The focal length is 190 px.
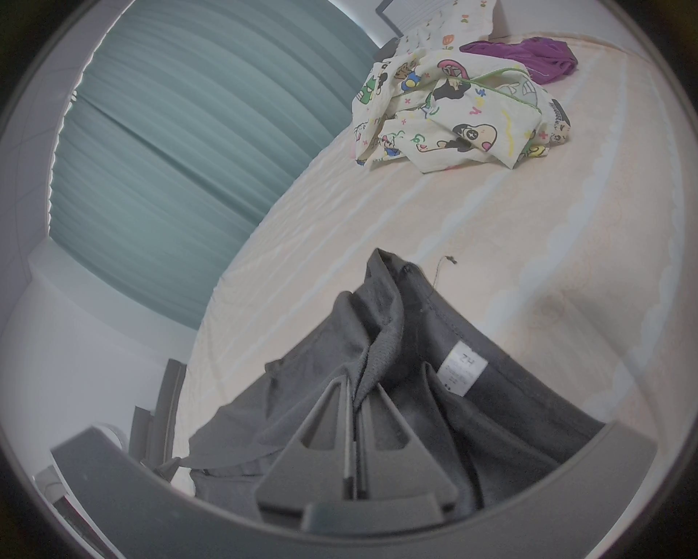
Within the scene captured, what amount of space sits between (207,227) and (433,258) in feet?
5.792

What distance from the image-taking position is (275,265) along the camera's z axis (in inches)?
15.49

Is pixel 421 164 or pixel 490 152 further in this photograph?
pixel 421 164

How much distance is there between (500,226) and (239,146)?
5.076 ft

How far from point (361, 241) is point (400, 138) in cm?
13.7

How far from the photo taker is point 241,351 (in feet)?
1.014

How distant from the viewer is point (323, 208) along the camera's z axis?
364mm

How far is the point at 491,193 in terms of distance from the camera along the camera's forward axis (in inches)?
4.81

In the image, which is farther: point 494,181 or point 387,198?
point 387,198

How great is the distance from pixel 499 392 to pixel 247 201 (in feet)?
5.367

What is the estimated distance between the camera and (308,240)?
1.080 feet

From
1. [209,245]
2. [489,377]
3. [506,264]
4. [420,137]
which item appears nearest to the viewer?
[489,377]

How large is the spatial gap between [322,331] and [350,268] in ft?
0.241

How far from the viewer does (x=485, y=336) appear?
0.088 metres

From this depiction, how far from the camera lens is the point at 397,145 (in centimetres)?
19.3

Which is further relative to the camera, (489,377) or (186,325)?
(186,325)

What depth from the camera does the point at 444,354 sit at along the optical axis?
0.097 metres

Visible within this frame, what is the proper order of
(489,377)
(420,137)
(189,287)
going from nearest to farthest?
(489,377) < (420,137) < (189,287)

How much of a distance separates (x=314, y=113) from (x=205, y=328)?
1.483 m

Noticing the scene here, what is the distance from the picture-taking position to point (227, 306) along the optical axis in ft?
1.959

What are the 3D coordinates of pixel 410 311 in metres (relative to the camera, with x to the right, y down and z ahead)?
(0.041, 0.020, 0.118)

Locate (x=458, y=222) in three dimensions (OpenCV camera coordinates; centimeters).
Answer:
(8.8, -4.6, 13.5)

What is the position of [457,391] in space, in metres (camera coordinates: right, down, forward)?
(0.058, 0.059, 0.083)
